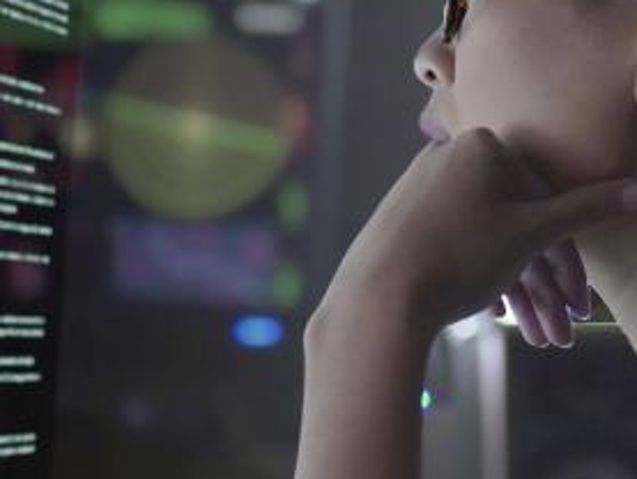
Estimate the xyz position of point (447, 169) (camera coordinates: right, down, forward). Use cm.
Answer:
(8, -4, 76)

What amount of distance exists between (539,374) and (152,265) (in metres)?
0.65

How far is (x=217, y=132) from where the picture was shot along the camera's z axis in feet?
4.87

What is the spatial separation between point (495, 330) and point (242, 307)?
0.46 metres

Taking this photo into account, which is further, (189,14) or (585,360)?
(585,360)

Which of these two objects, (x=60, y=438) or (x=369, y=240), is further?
(x=60, y=438)

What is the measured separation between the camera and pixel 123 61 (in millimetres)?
1365

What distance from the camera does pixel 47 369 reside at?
125cm

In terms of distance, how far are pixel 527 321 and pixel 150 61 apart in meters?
0.60

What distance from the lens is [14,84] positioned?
1187 millimetres

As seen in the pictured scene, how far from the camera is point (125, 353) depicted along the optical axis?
1392mm

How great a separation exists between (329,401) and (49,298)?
0.64m

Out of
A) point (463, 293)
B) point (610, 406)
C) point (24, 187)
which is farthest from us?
point (610, 406)

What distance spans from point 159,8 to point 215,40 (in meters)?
0.08

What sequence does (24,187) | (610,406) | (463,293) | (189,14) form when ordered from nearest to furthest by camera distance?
(463,293), (24,187), (189,14), (610,406)

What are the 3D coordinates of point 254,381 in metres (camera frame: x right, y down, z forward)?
(-0.07, 0.16, 1.53)

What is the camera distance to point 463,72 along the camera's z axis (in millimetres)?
862

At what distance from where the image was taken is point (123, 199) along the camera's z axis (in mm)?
1373

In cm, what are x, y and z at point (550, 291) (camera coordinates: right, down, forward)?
(17, 4, 95)

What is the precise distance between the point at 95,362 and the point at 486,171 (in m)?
0.69

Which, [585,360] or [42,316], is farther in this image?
[585,360]

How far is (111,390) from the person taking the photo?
1386 mm

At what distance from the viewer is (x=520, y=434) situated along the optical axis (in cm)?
181
